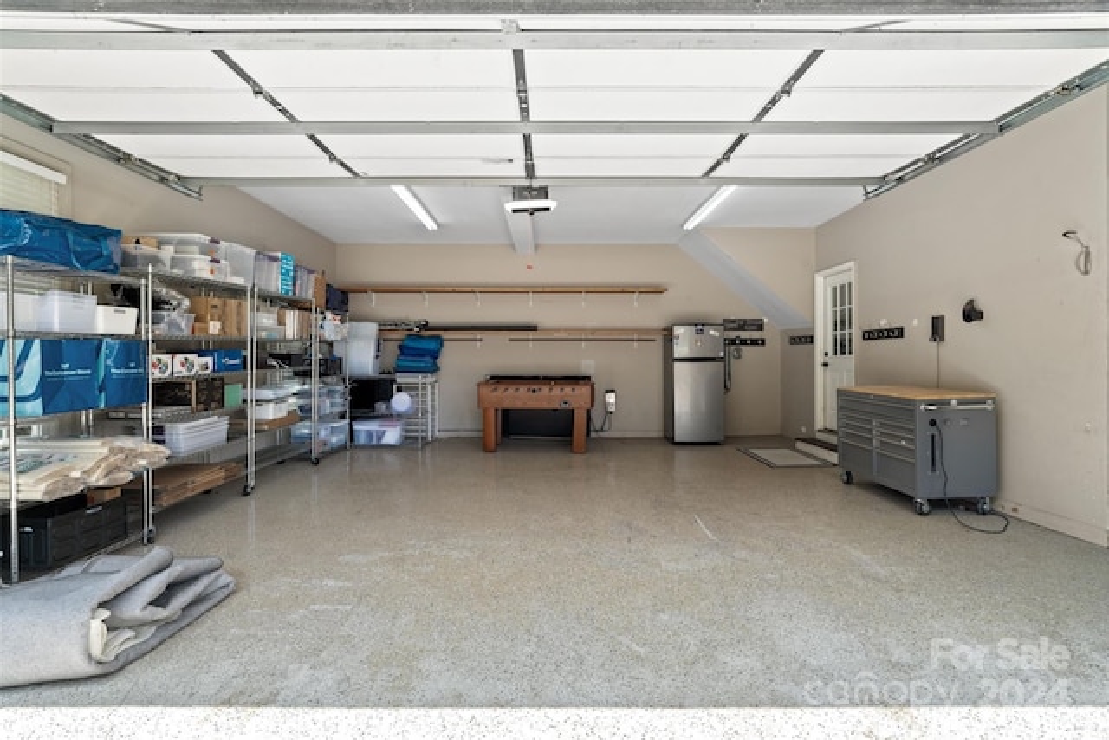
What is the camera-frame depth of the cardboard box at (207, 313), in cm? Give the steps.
Edges: (208, 295), (208, 335)
Real span across the line of sight ≈ 28.6 cm
Span in the image = 335 − 295 = 40 px
Focal length ≈ 520 px
Distance = focal length × real span / span in the image = 520 × 28.6 / 40 = 371.8 cm
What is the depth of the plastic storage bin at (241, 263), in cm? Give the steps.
Edges: (237, 243), (237, 282)
Real span across the line of sight ≈ 31.4 cm
Span in the image = 282 − 243 = 39 px
Distance = focal length × real span / span in the image = 520 × 31.4 / 39 = 418.7 cm
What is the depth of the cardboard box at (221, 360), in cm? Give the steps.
Edges: (199, 362), (245, 359)
Real span across the line of sight ≈ 35.1 cm
Span in the image = √((245 − 199)² + (362 − 359)²) = 46 px
Distance = focal length × real span / span in the image = 520 × 35.1 / 46 = 396.8 cm
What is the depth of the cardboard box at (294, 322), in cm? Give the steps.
Edges: (276, 324), (312, 324)
Real span across the line of sight ≈ 33.7 cm
Span in the image = 312 − 276 = 36 px
Distance = focal length × real span / span in the image = 520 × 33.7 / 36 = 486.8 cm
